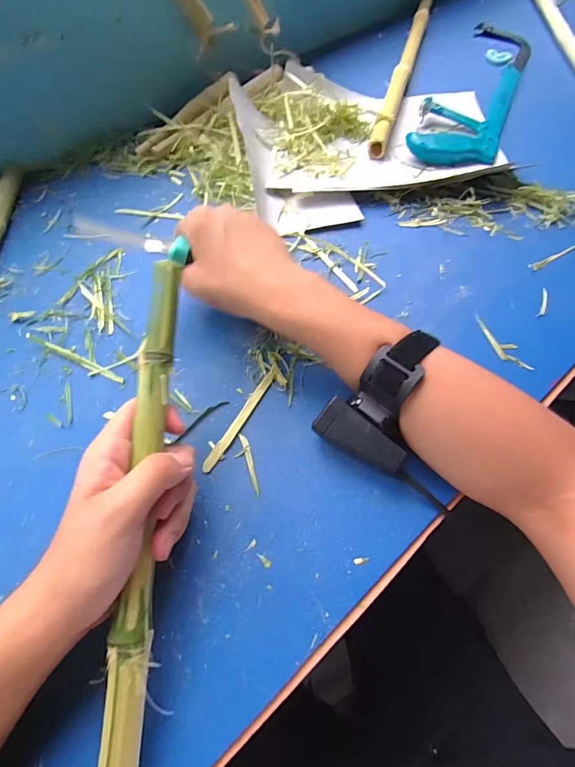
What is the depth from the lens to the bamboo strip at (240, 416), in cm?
31.9
